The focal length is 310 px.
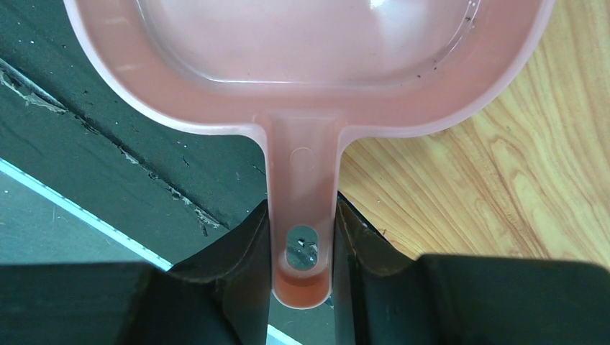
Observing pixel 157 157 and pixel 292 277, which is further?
pixel 157 157

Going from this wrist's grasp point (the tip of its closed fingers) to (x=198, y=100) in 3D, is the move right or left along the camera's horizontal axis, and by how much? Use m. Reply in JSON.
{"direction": "left", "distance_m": 0.033}

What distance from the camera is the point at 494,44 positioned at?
0.332 feet

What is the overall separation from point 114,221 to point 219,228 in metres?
0.063

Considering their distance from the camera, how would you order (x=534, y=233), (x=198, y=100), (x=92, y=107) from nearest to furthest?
(x=198, y=100)
(x=92, y=107)
(x=534, y=233)

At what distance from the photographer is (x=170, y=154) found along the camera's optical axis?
151 mm

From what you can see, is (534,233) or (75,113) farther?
(534,233)

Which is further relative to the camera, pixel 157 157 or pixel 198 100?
pixel 157 157

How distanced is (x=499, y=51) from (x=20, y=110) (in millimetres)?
196

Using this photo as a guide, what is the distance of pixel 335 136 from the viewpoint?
10.9 centimetres

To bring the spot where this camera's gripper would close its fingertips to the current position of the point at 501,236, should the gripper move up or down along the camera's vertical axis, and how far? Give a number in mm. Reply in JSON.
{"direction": "down", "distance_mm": 19}

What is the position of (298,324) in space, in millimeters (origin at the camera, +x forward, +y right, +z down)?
(234, -3, 117)

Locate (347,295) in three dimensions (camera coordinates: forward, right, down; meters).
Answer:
(0.083, 0.012, 0.033)

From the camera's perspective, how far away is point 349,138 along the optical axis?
10.8 cm

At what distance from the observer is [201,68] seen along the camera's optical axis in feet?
0.403

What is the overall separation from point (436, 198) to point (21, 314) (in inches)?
6.41

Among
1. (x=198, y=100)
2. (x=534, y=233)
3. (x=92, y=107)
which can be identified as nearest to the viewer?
(x=198, y=100)

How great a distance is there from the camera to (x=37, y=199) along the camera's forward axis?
6.83 inches

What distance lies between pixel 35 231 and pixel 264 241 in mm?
174

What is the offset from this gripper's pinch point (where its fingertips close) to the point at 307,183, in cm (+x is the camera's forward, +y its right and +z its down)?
(-3.3, 0.8, -1.3)

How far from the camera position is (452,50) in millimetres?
116

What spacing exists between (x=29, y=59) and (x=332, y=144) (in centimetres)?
13.0

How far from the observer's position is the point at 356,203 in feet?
0.546

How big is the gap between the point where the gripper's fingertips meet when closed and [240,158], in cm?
3.4

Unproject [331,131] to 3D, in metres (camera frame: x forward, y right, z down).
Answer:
(0.109, 0.010, -0.014)

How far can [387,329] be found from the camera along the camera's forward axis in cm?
5.5

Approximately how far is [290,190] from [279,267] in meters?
0.034
